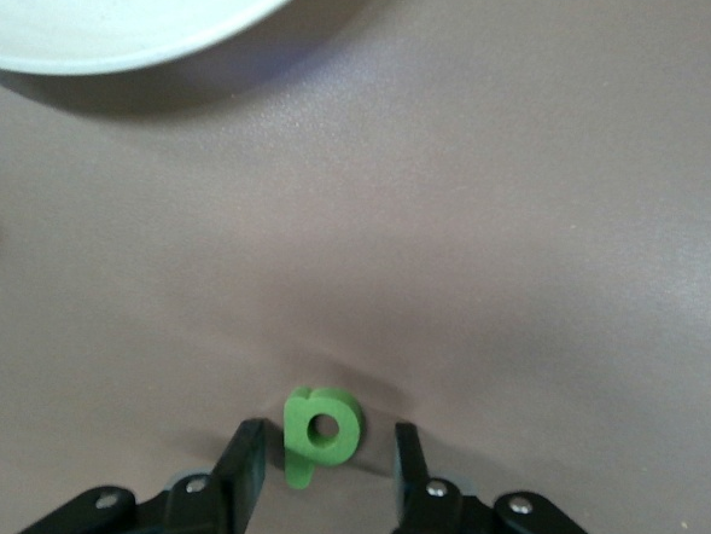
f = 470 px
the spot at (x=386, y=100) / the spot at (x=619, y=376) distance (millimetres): 113
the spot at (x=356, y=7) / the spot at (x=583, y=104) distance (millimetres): 71
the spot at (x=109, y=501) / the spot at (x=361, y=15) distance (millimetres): 142
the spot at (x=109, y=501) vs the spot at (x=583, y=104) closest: spot at (x=109, y=501)
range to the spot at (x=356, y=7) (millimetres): 134
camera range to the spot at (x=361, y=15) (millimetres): 134
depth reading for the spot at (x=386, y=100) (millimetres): 138
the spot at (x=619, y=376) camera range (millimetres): 146
